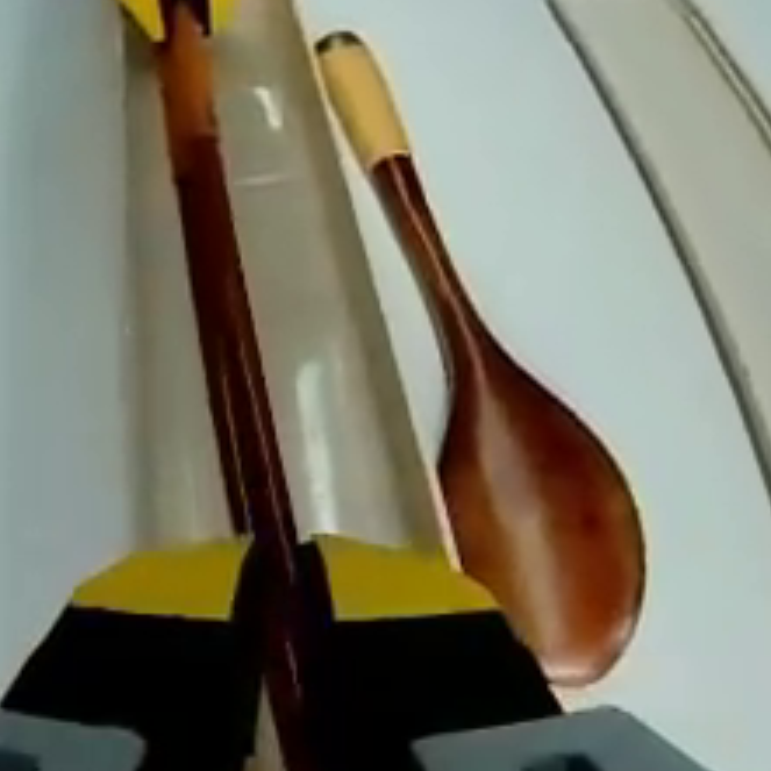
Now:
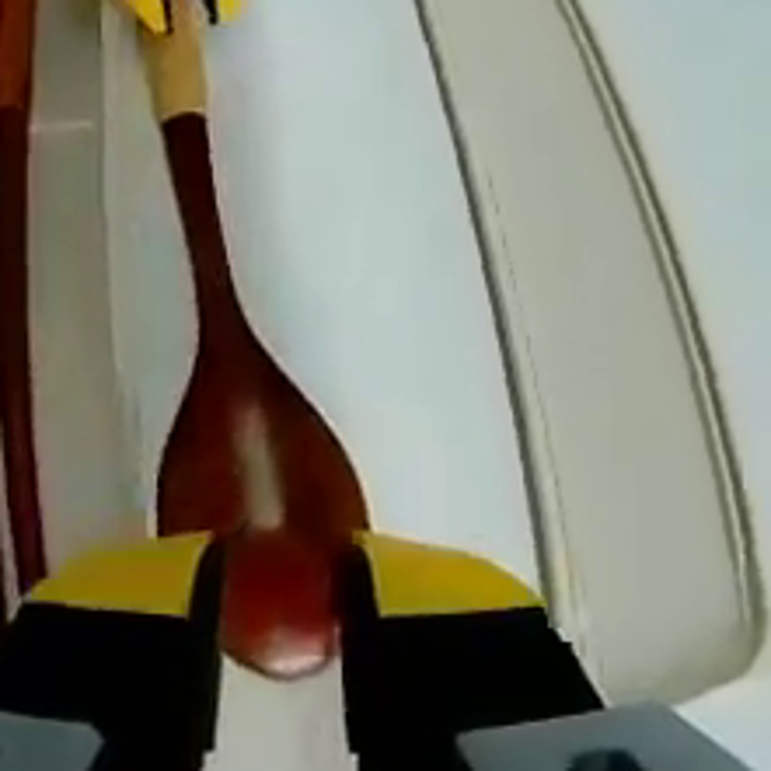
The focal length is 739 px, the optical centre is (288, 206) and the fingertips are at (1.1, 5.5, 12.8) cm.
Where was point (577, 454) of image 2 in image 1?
out of view
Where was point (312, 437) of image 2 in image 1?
[572, 442]
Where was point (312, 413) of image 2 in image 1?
[572, 420]
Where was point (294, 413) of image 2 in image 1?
[550, 421]
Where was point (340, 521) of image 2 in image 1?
[607, 518]
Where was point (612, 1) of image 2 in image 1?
[741, 31]
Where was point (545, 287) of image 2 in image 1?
[743, 292]
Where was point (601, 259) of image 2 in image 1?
out of view
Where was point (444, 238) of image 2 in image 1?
[650, 257]
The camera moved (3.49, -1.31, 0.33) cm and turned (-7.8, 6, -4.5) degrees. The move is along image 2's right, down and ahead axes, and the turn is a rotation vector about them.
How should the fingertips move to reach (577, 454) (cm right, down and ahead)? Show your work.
In image 1: out of view, so can't triangulate
Estimated depth ~ 15.2 cm
Right of the camera ~ 6.6 cm
Down from the camera ~ 5.6 cm
Offset = (right, down, depth) - fingertips = (6.6, 5.6, 15.2) - (1.1, 5.5, 12.8) = (5.5, 0.1, 2.4) cm
Between the fingers? no
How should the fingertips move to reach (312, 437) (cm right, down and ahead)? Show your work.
In image 1: (572, 442)
Lens distortion: too large to triangulate
Estimated depth ~ 14.2 cm
Right of the camera ~ 0.5 cm
Down from the camera ~ 4.6 cm
Offset = (right, down, depth) - fingertips = (0.5, 4.6, 14.2) - (1.1, 5.5, 12.8) = (-0.6, -0.9, 1.4) cm
Between the fingers? maybe
